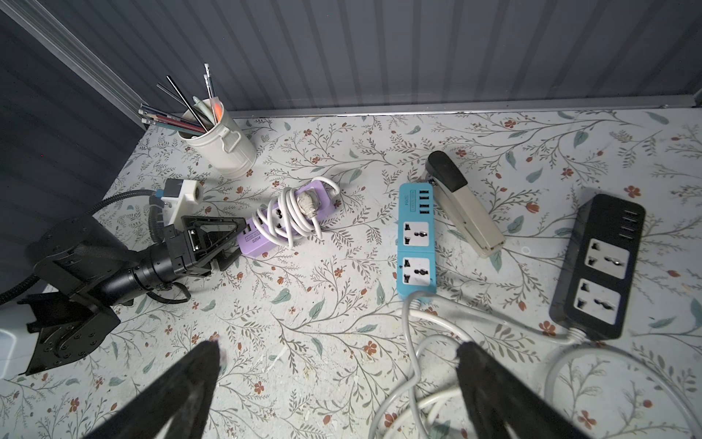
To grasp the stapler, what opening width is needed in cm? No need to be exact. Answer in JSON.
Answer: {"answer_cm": 5}
